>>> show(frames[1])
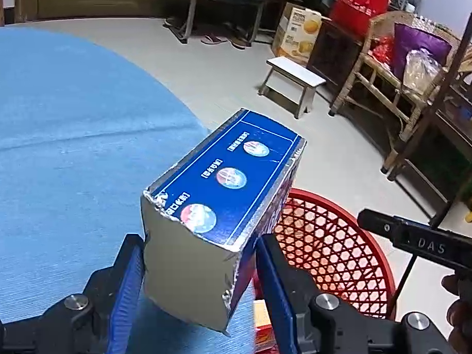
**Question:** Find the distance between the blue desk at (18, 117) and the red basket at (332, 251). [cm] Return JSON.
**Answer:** {"value_cm": 42.0}

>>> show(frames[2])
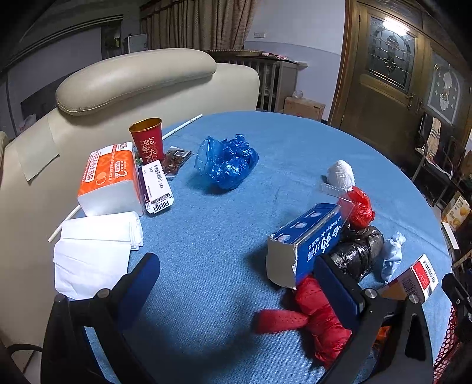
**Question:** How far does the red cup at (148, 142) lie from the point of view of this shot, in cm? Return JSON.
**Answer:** {"value_cm": 30.7}

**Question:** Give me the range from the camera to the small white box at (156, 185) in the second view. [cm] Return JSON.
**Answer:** {"value_cm": 27.0}

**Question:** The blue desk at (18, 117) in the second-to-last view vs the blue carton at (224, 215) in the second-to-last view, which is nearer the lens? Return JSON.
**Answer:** {"value": "blue carton"}

